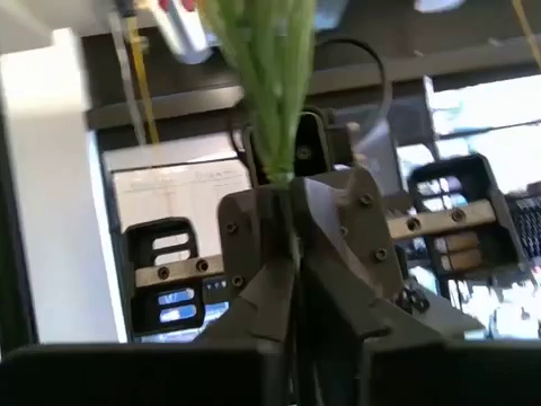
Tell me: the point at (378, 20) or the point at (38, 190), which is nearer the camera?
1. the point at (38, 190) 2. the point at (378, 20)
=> 1
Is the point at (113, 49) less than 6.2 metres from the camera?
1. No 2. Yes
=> 2
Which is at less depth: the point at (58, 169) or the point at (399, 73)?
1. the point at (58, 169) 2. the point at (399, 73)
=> 1
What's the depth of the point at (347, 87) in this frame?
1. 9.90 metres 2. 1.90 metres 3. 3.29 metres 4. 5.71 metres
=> 3
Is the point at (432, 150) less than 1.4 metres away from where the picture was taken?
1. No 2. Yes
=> 1
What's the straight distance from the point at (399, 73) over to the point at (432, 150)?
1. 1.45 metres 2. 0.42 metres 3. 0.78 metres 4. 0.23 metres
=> 3
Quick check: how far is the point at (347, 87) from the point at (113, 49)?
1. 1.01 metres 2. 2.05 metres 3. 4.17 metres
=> 2
